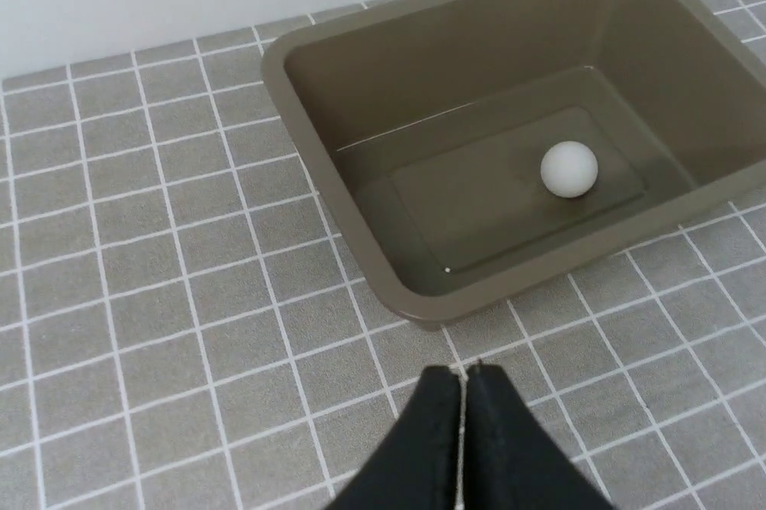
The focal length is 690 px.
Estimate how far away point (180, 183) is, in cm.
48.5
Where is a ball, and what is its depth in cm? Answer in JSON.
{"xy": [569, 164], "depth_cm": 47.9}
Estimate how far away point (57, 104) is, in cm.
51.3
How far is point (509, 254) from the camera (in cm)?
47.0
